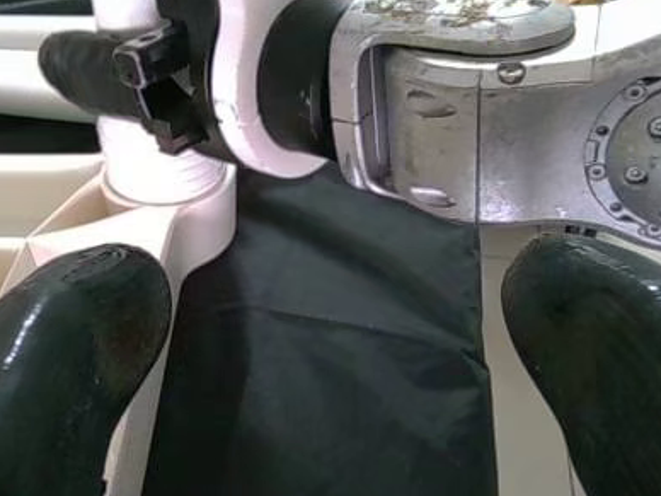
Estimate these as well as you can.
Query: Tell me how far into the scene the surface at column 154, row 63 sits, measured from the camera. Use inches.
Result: 7.1
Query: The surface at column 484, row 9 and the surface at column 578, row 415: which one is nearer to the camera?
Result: surface at column 578, row 415
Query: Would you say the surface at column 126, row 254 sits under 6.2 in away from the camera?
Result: Yes
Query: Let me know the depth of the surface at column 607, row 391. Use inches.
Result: 3.1
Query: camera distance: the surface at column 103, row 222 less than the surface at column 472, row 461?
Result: No
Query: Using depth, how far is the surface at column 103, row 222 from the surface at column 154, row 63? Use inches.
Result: 4.5
